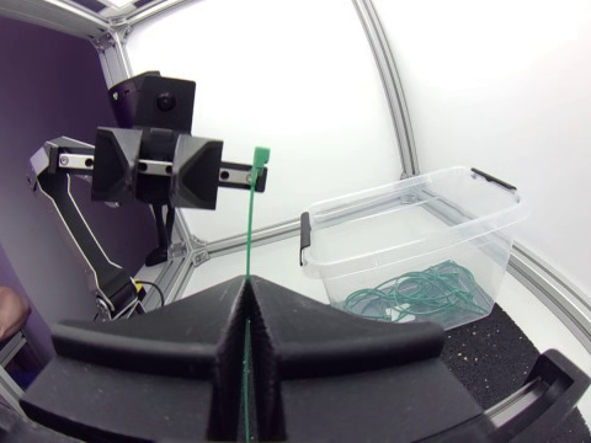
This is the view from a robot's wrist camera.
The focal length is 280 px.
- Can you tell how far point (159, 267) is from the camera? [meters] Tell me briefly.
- I'd estimate 0.819 meters.
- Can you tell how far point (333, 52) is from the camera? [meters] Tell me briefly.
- I'd estimate 0.676 meters.
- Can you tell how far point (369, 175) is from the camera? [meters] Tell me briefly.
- I'd estimate 0.809 meters.
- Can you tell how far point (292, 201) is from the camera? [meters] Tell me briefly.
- I'd estimate 0.816 meters.
